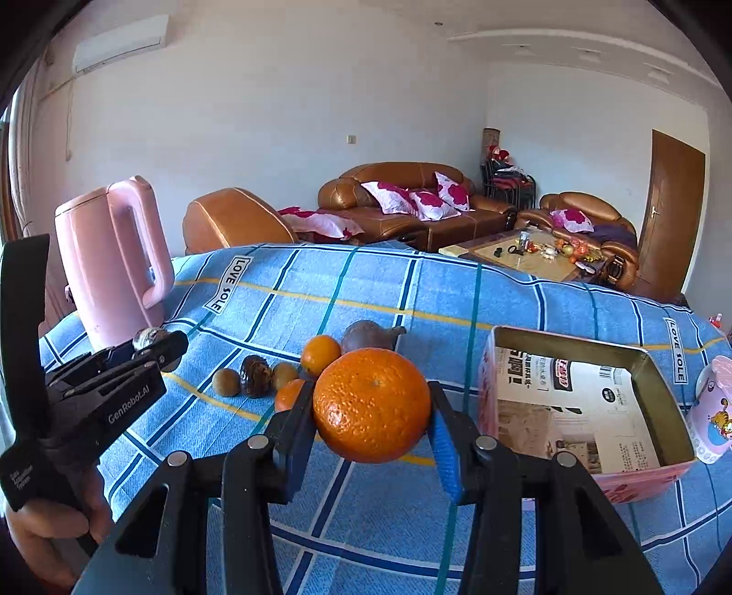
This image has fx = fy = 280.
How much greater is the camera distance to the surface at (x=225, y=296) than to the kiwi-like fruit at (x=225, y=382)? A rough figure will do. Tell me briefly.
12 cm behind.
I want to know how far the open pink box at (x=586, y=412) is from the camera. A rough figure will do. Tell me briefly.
19 cm or so.
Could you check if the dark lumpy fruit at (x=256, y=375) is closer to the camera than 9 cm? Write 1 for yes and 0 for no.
0
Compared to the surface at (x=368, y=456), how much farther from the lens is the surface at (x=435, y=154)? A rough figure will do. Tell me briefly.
Close to 287 cm.
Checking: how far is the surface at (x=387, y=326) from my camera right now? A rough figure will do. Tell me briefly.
It's 29 cm away.
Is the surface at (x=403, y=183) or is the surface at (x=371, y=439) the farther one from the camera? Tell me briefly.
Probably the surface at (x=403, y=183).
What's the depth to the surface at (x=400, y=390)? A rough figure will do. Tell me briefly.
It's roughly 9 cm from the lens.
